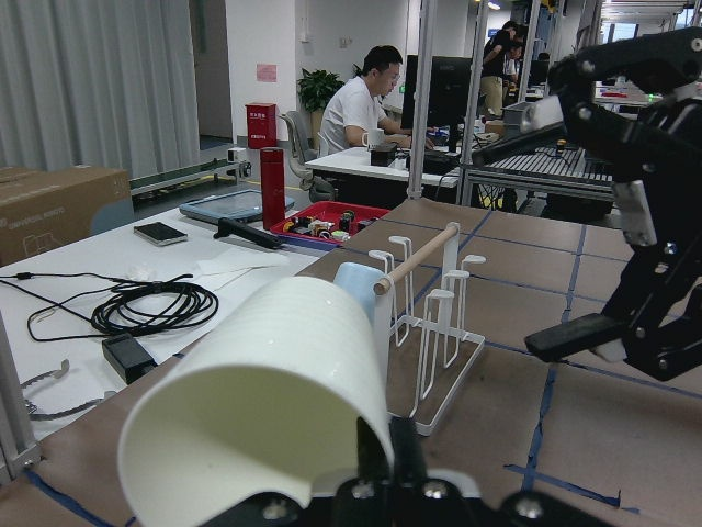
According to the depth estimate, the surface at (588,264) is 41.8 in from the camera.
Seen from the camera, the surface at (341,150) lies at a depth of 108.3 in.
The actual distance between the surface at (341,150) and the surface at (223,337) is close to 105.3 in.
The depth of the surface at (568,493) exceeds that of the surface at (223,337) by 13.7 in.
